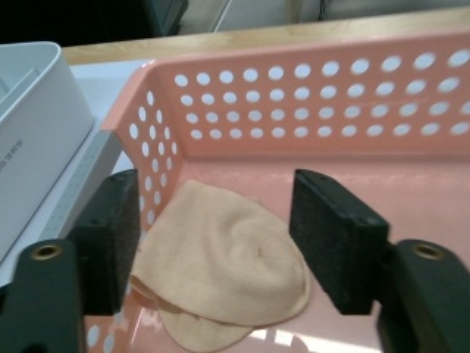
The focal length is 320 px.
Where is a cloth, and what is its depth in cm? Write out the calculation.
Location: (222, 272)
Edge pixels: (152, 229), (285, 318)
Size in the image = √((285 - 152)² + (318 - 229)²) = 160 px
Physical size ≈ 8.9 cm
Depth = focal length · physical size / size in the image = 320 · 8.9 / 160 = 17.8 cm
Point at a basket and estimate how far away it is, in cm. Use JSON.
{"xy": [373, 111], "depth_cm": 19.3}
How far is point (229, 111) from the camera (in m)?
0.217
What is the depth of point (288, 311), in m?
0.163
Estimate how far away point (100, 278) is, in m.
0.075
